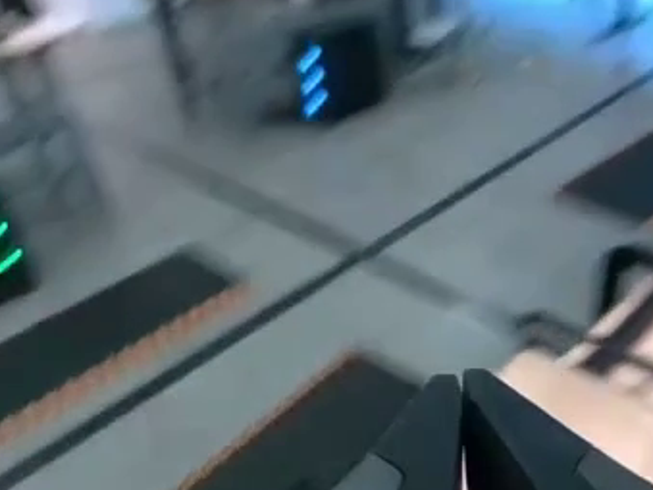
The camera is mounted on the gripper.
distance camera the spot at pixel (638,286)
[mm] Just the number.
706
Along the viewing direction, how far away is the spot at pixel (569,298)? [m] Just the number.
2.025
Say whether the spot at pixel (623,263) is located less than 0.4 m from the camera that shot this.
No.
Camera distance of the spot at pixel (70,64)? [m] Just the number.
5.204
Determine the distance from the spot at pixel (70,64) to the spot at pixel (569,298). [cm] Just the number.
451.0
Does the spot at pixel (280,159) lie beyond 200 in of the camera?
No.
